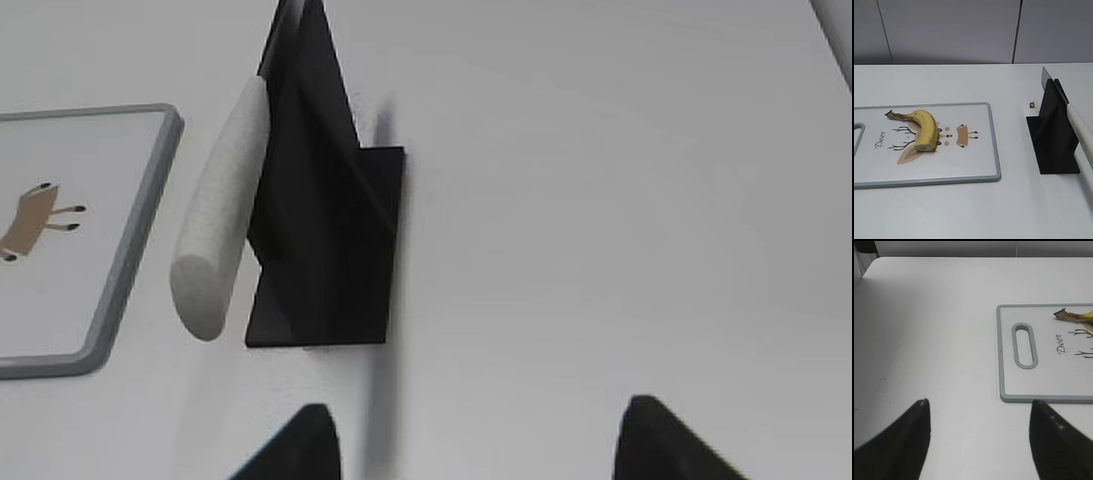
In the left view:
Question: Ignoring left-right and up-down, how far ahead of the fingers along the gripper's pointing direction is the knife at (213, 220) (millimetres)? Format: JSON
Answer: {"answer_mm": 156}

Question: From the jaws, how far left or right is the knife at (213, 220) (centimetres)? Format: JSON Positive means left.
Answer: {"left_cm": 9.2}

